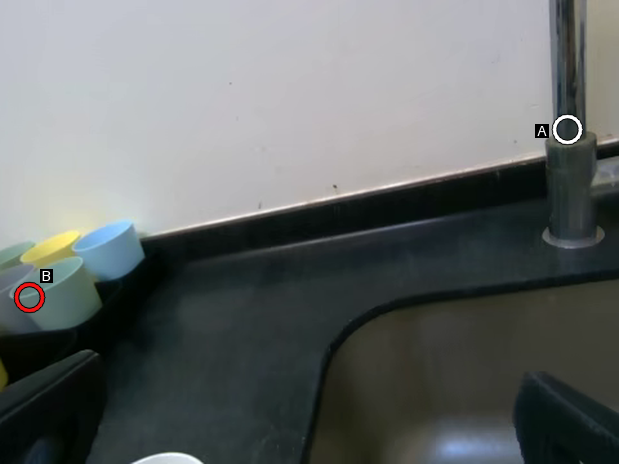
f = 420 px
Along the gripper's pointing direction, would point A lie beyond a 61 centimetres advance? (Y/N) N
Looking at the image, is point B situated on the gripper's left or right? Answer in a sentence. Point B lies to the gripper's left.
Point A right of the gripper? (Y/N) Y
